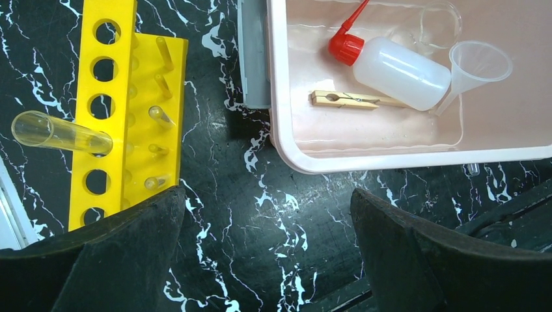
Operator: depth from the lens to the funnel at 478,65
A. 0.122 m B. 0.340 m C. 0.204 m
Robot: B.
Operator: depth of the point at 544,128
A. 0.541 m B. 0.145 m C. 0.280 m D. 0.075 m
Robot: C.
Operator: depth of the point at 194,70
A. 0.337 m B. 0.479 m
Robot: A.
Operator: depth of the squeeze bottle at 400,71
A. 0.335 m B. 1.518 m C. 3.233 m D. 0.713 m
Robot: A.
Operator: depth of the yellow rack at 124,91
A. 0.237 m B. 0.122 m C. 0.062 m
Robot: A.
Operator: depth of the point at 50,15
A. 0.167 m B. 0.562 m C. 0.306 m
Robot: C.
